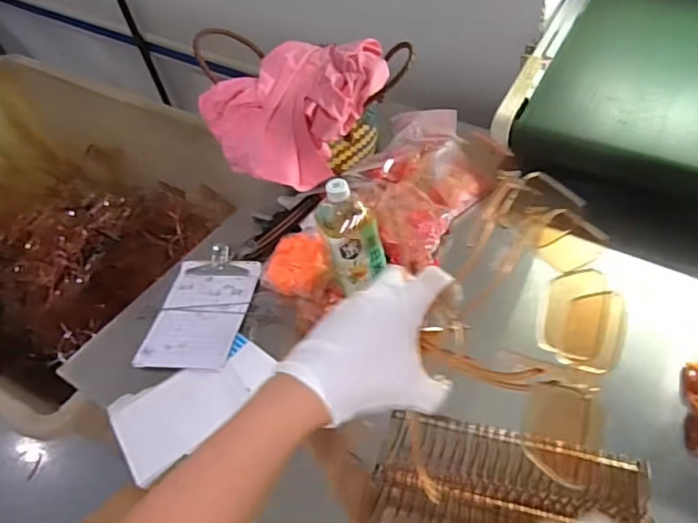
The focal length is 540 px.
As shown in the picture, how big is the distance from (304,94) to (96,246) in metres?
0.869

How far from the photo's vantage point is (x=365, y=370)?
0.376m

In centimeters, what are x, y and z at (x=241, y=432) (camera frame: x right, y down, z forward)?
(-6.8, 11.2, 36.4)

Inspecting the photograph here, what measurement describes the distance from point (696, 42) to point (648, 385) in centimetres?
69.8

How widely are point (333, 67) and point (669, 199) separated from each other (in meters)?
0.615

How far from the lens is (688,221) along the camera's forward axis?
2.727ft

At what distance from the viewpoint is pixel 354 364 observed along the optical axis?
37.4 centimetres

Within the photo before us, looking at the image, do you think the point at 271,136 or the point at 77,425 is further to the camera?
the point at 77,425

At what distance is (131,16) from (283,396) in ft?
7.085

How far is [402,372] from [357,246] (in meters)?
0.422

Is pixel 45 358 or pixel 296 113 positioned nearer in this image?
pixel 296 113

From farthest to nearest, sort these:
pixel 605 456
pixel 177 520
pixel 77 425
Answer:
pixel 77 425, pixel 605 456, pixel 177 520

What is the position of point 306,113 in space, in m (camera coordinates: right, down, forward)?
(-0.062, -0.232, 0.856)

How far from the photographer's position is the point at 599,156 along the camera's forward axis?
90.3 cm

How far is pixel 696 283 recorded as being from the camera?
804mm

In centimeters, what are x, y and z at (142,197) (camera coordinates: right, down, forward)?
(-70.3, -22.3, 199.2)

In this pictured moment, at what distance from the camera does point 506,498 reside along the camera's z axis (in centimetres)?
57.4

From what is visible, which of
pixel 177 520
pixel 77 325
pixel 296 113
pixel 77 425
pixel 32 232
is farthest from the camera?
pixel 32 232

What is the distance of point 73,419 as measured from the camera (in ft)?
3.164

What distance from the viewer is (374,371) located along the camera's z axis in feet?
1.239

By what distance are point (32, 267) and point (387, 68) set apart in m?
1.207

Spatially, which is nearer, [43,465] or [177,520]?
[177,520]

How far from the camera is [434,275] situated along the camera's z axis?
1.341 feet
